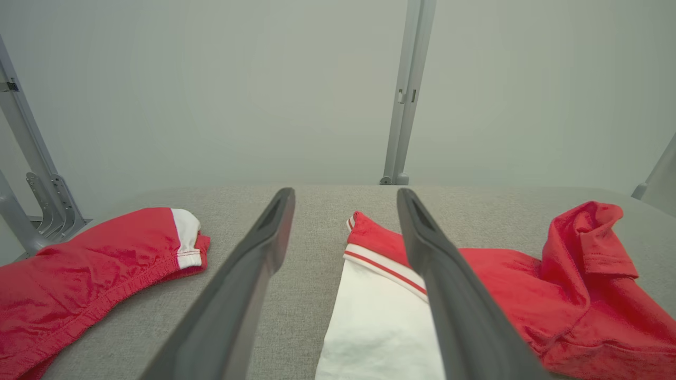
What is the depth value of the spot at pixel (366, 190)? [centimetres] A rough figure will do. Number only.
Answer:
48
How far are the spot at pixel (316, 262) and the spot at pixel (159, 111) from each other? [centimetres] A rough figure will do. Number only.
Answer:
64
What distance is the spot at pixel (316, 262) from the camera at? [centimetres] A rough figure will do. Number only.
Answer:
30
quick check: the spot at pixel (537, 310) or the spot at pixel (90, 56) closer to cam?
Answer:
spot at pixel (537, 310)
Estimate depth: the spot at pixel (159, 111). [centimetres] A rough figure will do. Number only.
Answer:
67
